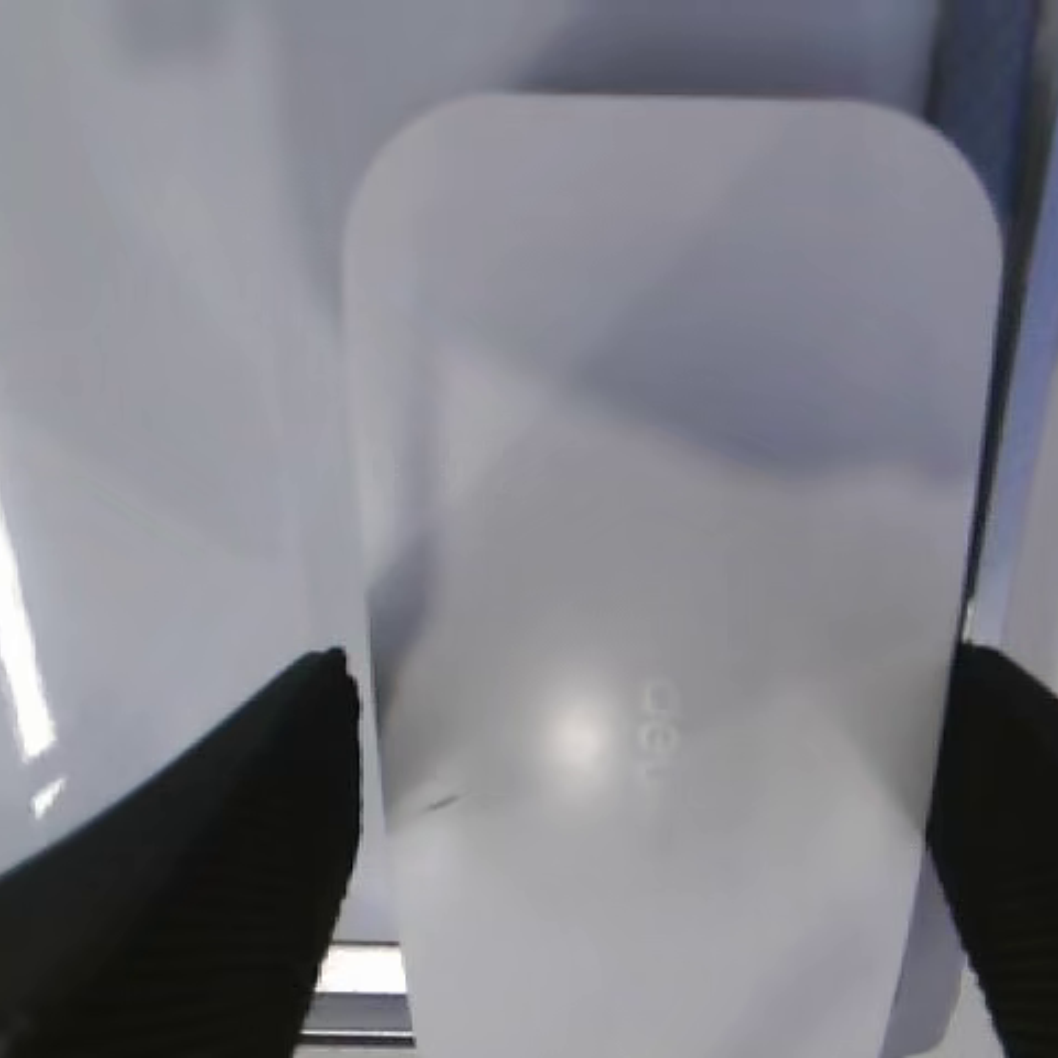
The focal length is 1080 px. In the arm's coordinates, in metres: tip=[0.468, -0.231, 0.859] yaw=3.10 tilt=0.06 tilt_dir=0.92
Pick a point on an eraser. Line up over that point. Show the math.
Eraser: at (671, 596)
Where the gripper would land: (640, 715)
Error right in the image ≈ 0.003 m
Error up in the image ≈ 0.018 m
Image right, in the arm's axes = (cos(yaw), sin(yaw)) = (cos(3.10), sin(3.10)) = (-0.999, 0.042)
Image up, in the arm's axes = (-sin(yaw), cos(yaw)) = (-0.042, -0.999)
Move = error right · image right + error up · image up = 0.003 · (-0.999, 0.042) + 0.018 · (-0.042, -0.999) = (-0.004, -0.018) m
Target = tip + move = (0.468, -0.231) + (-0.004, -0.018) = (0.464, -0.249) m
Distance to move = √((-0.004)² + (-0.018)²) = 0.018 m
Lined up already (within 0.02 m)? 0.018 < 0.02, so yes
